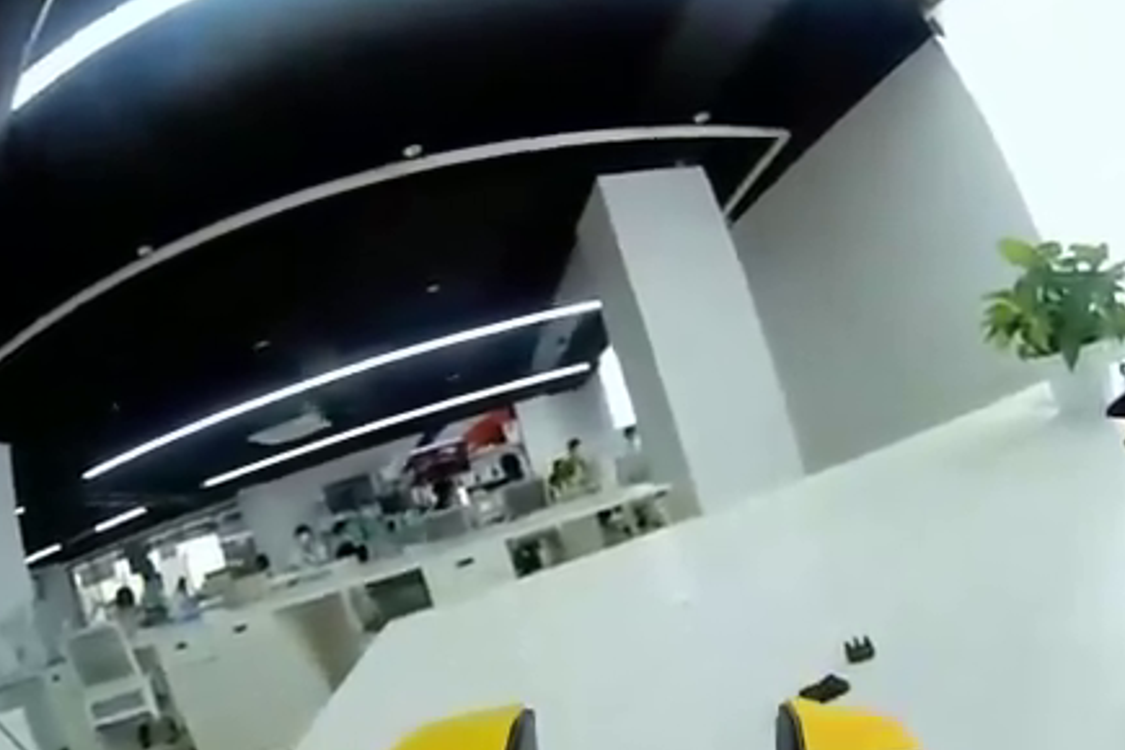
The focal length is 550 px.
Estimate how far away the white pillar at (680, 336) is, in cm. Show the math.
Actual size ≈ 87.1 cm
Opposite edges: (622, 355), (755, 312)
Size in the image = sqrt((755 - 622)^2 + (355 - 312)^2) = 140 px
Distance from the camera = focal length * actual size / size in the image = 550 * 87.1 / 140 = 342.2 cm
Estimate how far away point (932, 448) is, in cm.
101.5
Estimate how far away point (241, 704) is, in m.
1.965
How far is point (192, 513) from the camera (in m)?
4.074
